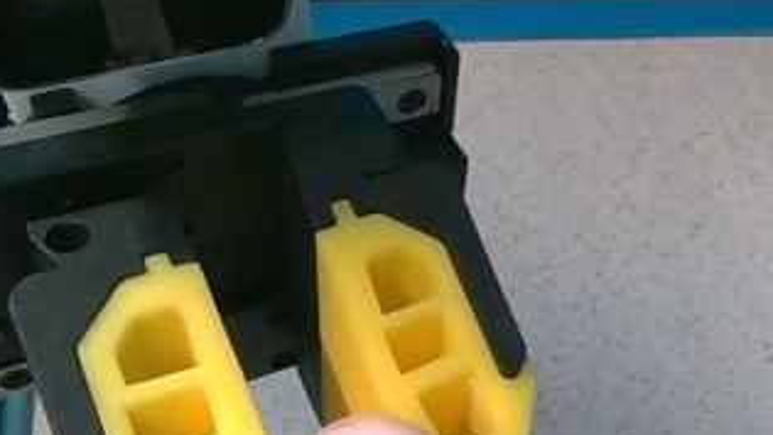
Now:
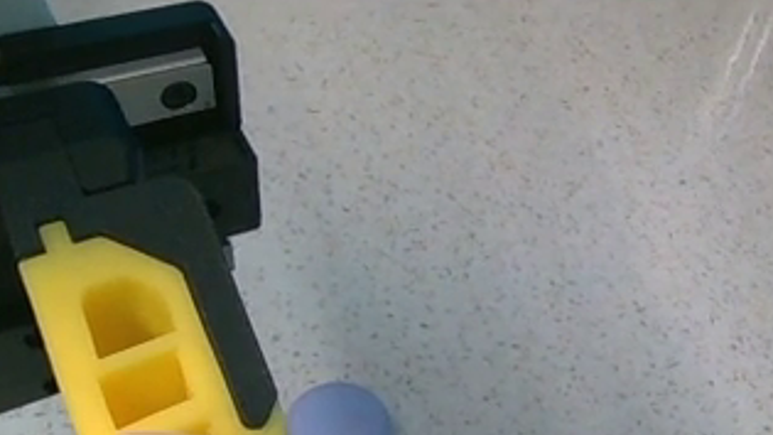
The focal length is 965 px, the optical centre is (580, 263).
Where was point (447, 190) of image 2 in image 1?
[574, 230]
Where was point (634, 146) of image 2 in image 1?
[755, 187]
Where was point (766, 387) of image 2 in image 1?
out of view
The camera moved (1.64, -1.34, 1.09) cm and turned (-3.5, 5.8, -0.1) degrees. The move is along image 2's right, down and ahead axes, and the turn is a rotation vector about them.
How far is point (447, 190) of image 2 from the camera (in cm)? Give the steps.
In image 1: (574, 230)
Lens distortion: small
Corrected for the turn = (574, 230) rotated by (3.5, -5.8, 0.1) degrees = (476, 170)
Disparity in x = 476 - 447 = 29 px
Pixels from centre = 476 - 580 = -104 px
Depth = (focal length · move right - pixels from centre · move ahead) / disparity = (965 · 1.64 - (-104) · 1.09) / 29 = (1582.6 - (-113.36)) / 29 = 1695.96 / 29 = 58.5 cm
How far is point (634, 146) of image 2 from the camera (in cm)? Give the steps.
In image 1: (755, 187)
Lens distortion: small
Corrected for the turn = (755, 187) rotated by (3.5, -5.8, 0.1) degrees = (657, 129)
Disparity in x = 657 - 634 = 23 px
Pixels from centre = 657 - 580 = 77 px
Depth = (focal length · move right - pixels from centre · move ahead) / disparity = (965 · 1.64 - 77 · 1.09) / 23 = (1582.6 - 83.93) / 23 = 1498.67 / 23 = 65.2 cm
